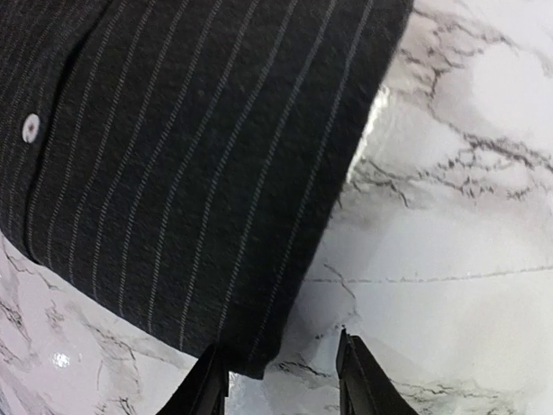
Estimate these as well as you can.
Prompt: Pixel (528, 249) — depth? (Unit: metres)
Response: Looks like 0.093 metres.

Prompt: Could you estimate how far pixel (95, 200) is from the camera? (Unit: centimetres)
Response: Depth: 9.1 centimetres.

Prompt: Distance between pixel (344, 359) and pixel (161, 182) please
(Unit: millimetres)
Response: It's about 77 millimetres.

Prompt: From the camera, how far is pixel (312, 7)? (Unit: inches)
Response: Around 3.2 inches.

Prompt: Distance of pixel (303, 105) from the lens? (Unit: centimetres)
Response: 8.4 centimetres.

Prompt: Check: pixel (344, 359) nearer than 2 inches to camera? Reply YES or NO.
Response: NO

